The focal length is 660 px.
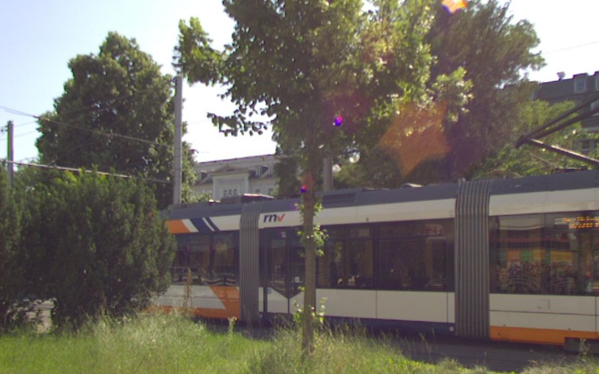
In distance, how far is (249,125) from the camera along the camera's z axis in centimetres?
773

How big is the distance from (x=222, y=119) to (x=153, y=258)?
5344 mm

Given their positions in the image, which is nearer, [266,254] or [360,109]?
[360,109]

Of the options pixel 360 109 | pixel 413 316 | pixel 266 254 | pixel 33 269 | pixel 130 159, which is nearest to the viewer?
pixel 360 109

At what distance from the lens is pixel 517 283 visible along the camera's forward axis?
14.5 metres

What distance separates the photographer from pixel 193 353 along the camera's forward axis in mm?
8772

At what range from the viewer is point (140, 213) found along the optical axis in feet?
41.9

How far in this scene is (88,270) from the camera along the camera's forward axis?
11.3m

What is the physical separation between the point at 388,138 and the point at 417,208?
4763 mm

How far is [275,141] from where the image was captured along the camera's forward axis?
45527 mm

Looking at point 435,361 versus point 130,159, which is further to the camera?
point 130,159

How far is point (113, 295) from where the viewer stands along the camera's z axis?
1177 centimetres

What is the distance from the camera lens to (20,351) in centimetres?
887

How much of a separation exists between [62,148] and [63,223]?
27897 mm

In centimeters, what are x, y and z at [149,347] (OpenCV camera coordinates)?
(-201, 209, 856)

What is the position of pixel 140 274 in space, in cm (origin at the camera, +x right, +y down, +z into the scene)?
(-290, 153, 1173)

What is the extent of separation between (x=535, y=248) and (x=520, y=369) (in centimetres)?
490

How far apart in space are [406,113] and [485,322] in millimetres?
5569

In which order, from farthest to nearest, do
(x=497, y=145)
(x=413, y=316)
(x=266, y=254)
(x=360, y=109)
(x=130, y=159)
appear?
(x=130, y=159) → (x=497, y=145) → (x=266, y=254) → (x=413, y=316) → (x=360, y=109)

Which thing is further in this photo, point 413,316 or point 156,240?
point 413,316

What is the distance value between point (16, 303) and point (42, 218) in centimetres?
167

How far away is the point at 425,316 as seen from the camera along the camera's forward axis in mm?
13519

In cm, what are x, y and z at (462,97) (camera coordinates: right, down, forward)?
(206, -108, 871)
